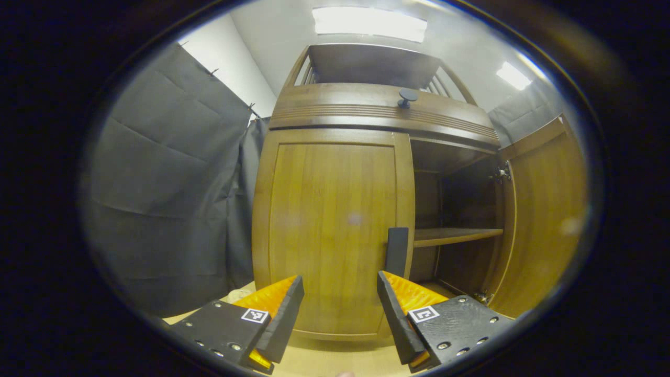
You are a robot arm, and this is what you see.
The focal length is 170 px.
1. I want to know how far the wooden shoe cabinet located at (377, 110) is from the camera. (Unit: inches) Round it.
Seen from the camera, the wooden shoe cabinet located at (377, 110) lies at a depth of 10 inches.
2. How far away from the viewer does the dark vertical handle located at (398, 250) sit in inches? Round it.
The range from the camera to the dark vertical handle located at (398, 250) is 7 inches.
3. In this image, which is closer: point (202, 224) or point (350, 166)?
Comparing point (202, 224) with point (350, 166), the nearer to the camera is point (350, 166).
4. Which lies at a shorter distance from the camera: point (291, 183) or point (400, 259)?
Between point (291, 183) and point (400, 259), the lens is nearest to point (400, 259).
